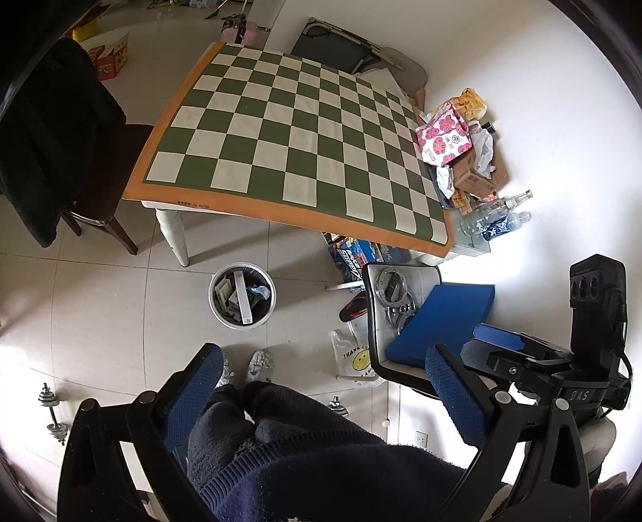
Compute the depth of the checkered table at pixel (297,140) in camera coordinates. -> 53.5 centimetres
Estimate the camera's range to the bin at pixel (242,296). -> 85.4 centimetres
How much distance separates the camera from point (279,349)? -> 111.9 centimetres
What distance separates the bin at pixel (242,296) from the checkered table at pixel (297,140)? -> 56.4 centimetres
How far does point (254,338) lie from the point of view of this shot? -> 108.3 centimetres
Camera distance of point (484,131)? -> 62.3 centimetres
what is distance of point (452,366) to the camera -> 9.1 centimetres
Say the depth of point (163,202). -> 37.3 centimetres
